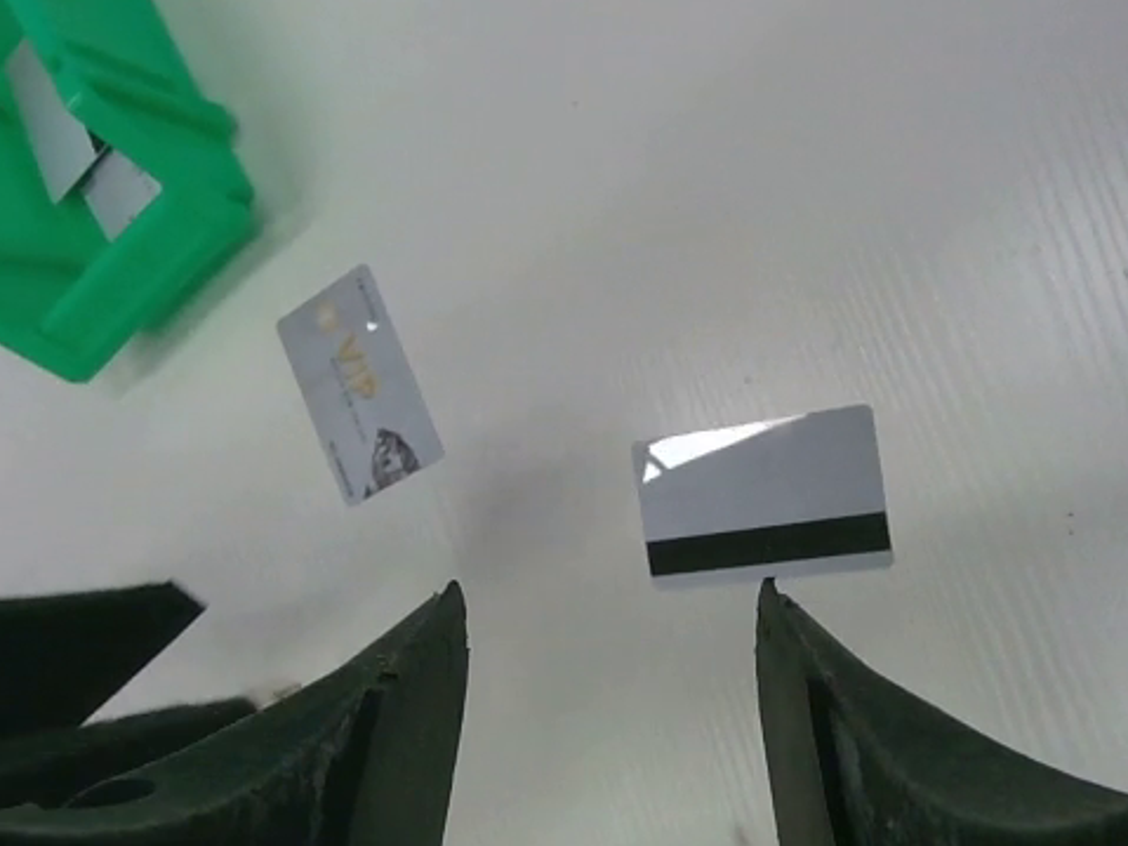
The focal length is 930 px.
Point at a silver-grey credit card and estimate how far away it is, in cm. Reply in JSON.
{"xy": [344, 352], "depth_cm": 37.5}
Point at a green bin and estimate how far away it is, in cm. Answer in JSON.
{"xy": [20, 265], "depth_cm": 38.7}
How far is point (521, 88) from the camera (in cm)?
33.4
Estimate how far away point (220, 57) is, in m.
0.386
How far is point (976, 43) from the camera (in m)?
0.276
